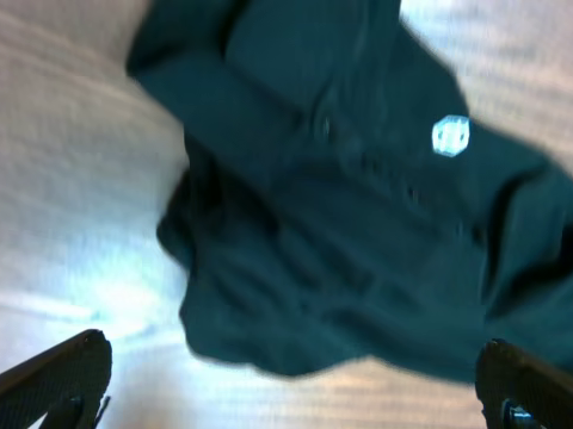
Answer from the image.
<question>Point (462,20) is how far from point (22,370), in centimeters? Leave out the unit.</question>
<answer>27.1</answer>
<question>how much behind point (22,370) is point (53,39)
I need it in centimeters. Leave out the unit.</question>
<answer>13.4</answer>
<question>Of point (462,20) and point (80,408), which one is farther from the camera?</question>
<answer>point (462,20)</answer>
